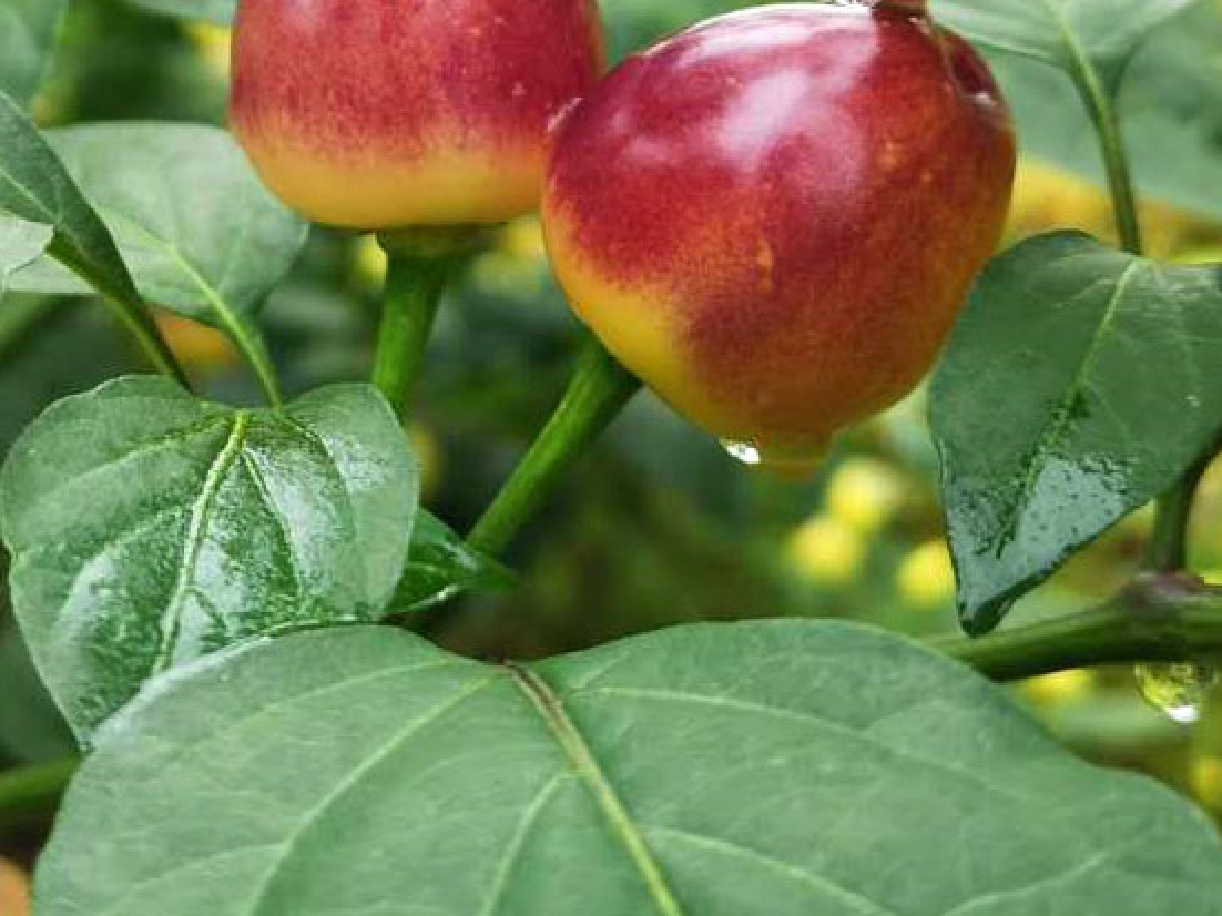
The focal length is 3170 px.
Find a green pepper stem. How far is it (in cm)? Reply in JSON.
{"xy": [555, 446], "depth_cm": 16.7}
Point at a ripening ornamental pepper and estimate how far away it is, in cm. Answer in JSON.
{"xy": [783, 214], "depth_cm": 15.7}
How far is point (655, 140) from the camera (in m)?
0.16
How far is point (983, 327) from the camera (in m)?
0.16
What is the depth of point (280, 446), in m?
0.15
